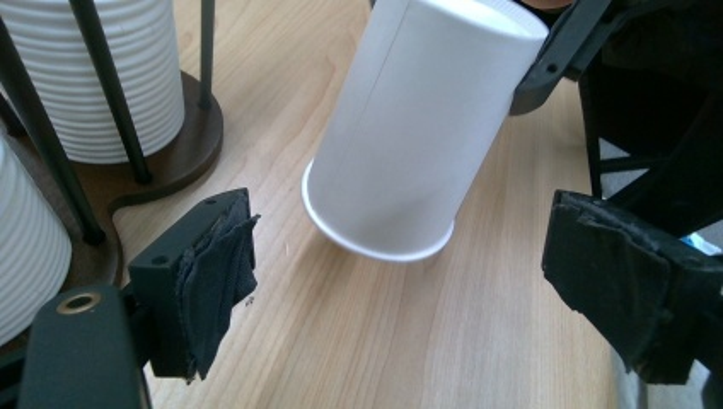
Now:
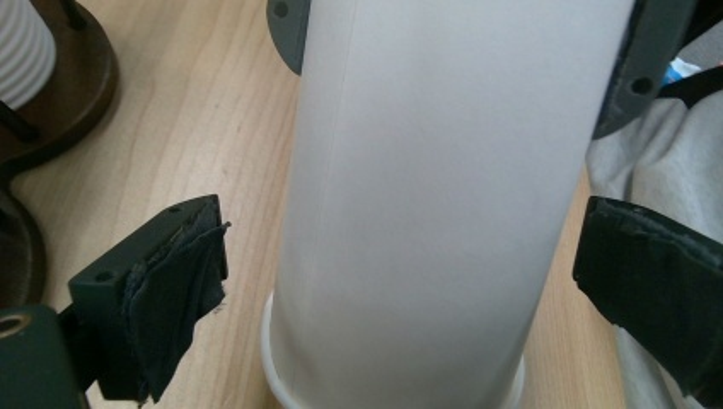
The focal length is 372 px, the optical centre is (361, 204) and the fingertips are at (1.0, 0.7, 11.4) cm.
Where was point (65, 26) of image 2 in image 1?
[195, 105]
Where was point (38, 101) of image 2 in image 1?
[159, 155]
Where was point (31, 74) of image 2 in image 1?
[163, 134]
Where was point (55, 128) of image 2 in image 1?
[165, 178]
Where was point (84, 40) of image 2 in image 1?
[205, 117]
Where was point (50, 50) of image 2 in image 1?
[180, 119]
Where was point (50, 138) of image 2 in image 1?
[159, 185]
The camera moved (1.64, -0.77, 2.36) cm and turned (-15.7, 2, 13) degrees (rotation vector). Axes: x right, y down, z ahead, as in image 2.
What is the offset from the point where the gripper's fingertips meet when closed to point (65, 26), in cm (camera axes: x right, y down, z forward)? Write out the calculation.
In image 1: (195, 105)
Lens distortion: small
With the camera's turn undone = (195, 105) rotated by (15.7, -2, -13) degrees = (128, 31)
Parallax in x = 128 − 65 = 63 px
Pixels from centre = 128 − 361 = -233 px
Depth = (focal length × move right − pixels from centre × move ahead) ÷ parallax = (372 × 1.64 − (-233) × 2.36) ÷ 63 = (610.08 − (-549.88)) ÷ 63 = 1159.96 ÷ 63 = 18.4 cm
Right of the camera ≈ -14.8 cm
Down from the camera ≈ -8.9 cm
Offset = (right, down, depth) − fingertips = (-14.8, -8.9, 18.4) − (1.0, 0.7, 11.4) = (-15.8, -9.6, 7.0) cm
Would the fingertips close on that exact spot? no
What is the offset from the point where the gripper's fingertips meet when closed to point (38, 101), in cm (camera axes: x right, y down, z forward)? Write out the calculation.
In image 1: (159, 155)
Lens distortion: small
With the camera's turn undone = (159, 155) rotated by (15.7, -2, -13) degrees = (111, 98)
Parallax in x = 111 − 38 = 73 px
Pixels from centre = 111 − 361 = -250 px
Depth = (focal length × move right − pixels from centre × move ahead) ÷ parallax = (372 × 1.64 − (-250) × 2.36) ÷ 73 = (610.08 − (-590)) ÷ 73 = 1200.08 ÷ 73 = 16.4 cm
Right of the camera ≈ -14.4 cm
Down from the camera ≈ -4.6 cm
Offset = (right, down, depth) − fingertips = (-14.4, -4.6, 16.4) − (1.0, 0.7, 11.4) = (-15.4, -5.3, 5.0) cm
Would the fingertips close on that exact spot? no
